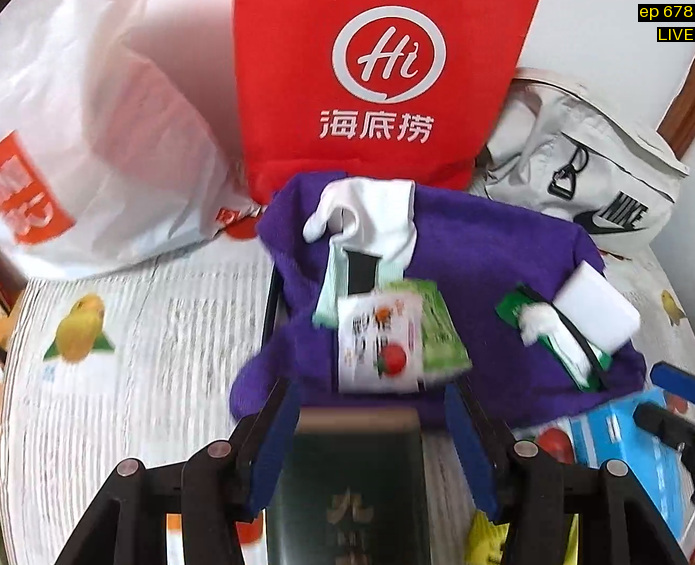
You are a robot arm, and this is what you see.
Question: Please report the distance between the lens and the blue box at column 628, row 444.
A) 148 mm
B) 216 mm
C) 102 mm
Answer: A)

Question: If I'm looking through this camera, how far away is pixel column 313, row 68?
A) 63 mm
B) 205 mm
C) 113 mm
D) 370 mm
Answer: B)

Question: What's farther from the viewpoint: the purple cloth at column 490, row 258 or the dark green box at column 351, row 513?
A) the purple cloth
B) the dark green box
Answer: A)

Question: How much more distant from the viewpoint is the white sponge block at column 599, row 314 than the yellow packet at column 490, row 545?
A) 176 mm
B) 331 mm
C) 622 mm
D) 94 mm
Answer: D)

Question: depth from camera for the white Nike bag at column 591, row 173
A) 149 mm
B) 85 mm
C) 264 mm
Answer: C)

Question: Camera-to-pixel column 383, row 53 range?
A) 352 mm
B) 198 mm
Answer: B)

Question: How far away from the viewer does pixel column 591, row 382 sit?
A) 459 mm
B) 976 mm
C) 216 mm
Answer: C)

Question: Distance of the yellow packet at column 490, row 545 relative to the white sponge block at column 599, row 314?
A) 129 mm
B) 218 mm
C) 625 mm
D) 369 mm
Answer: B)

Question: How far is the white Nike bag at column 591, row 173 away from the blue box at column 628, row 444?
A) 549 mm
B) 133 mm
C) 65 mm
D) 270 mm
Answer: D)

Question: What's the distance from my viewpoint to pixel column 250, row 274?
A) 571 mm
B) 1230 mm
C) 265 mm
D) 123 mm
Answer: C)

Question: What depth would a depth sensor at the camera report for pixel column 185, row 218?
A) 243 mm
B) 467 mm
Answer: A)

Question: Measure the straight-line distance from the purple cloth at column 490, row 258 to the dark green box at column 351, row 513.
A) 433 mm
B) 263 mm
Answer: B)

